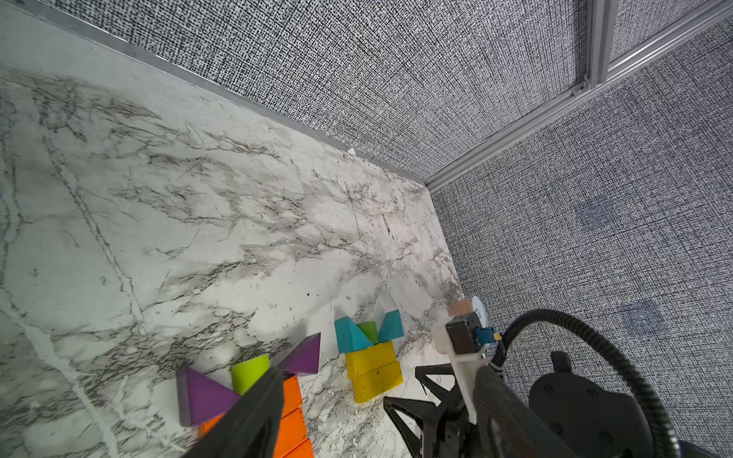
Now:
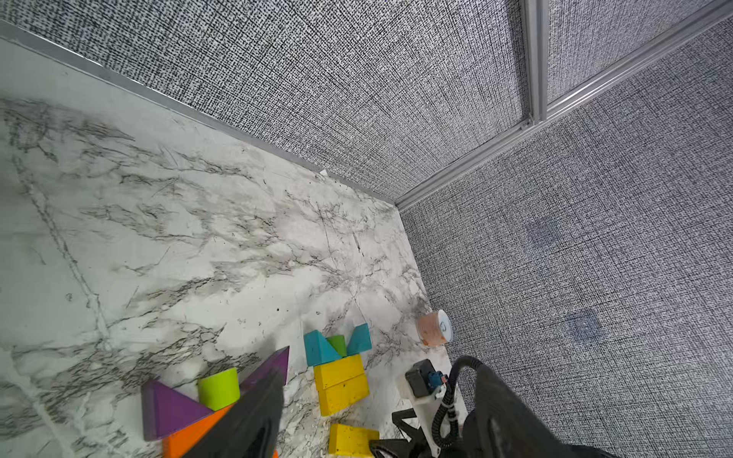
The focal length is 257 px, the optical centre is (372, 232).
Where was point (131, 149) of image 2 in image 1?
[158, 128]
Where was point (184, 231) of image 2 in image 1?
[213, 213]
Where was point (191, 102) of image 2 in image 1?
[216, 78]
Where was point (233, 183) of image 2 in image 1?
[260, 163]
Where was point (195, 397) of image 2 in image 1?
[227, 384]
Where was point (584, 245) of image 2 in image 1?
[646, 228]
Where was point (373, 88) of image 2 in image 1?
[406, 53]
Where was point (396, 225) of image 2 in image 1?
[426, 207]
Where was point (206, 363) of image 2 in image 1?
[239, 348]
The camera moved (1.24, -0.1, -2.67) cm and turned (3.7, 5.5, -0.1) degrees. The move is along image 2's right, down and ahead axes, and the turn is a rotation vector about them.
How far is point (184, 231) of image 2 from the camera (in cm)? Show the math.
Same point in image 1: (213, 213)
Lens distortion: small
Corrected for the turn = (213, 213) rotated by (-3.7, -5.5, 0.1) degrees = (177, 229)
Shift in x = 177 − 184 = -7 px, too small to triangulate
Depth by eye ≈ 28.8 cm
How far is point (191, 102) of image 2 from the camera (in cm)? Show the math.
Same point in image 1: (216, 78)
Lens distortion: small, but non-square pixels can throw off triangulation
Depth by eye ≈ 37.1 cm
